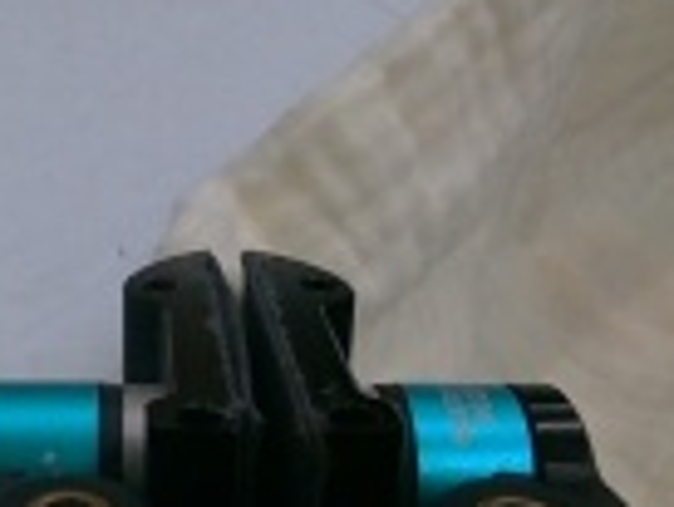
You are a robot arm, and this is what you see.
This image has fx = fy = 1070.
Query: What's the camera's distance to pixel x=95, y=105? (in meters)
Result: The camera is 0.265 meters from pixel x=95, y=105.
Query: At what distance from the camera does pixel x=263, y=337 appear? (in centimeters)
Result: The depth is 9.6 centimeters.
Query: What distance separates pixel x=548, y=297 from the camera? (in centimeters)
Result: It's roughly 24.8 centimeters from the lens.
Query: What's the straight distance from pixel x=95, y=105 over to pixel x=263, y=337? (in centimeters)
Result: Roughly 18.3 centimeters in a straight line.
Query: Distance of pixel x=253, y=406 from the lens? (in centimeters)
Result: Close to 9.0 centimeters.
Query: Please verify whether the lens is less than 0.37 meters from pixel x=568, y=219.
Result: Yes.
